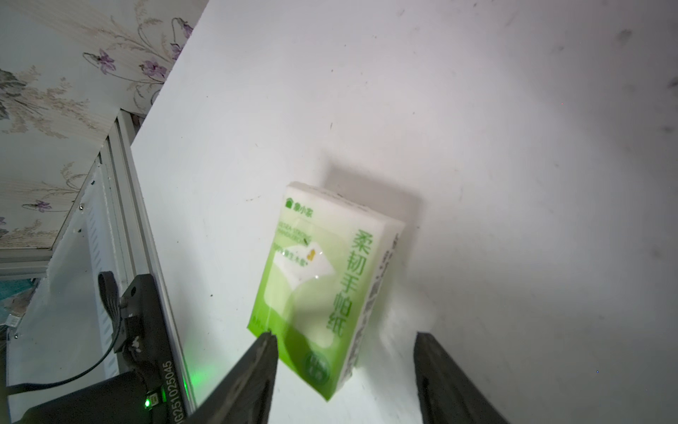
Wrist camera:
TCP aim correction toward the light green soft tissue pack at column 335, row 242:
0.2 centimeters to the left, 3.7 centimeters up
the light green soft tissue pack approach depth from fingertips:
1.4 centimeters
